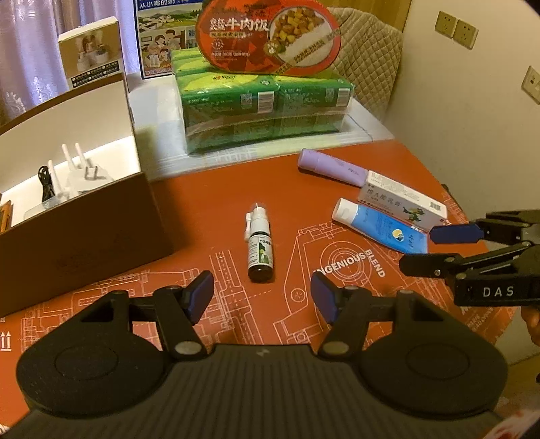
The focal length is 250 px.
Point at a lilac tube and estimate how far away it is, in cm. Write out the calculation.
Position in the image: (332, 167)
Opposite edges: (329, 177), (336, 157)
Size in pixels = √((336 - 329)² + (177 - 157)²) = 21 px
Actual size ≈ 2.9 cm
Depth = focal length · actual size / size in pixels = 250 · 2.9 / 21 = 34.5 cm
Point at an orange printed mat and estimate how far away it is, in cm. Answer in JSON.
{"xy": [203, 209], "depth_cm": 29.7}
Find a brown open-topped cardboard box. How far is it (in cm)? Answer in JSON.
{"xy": [84, 236], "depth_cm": 17.1}
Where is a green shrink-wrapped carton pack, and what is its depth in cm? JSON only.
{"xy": [267, 111], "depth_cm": 33.3}
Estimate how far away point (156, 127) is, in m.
0.390
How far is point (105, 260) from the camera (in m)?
0.205
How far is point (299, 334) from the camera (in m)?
0.215
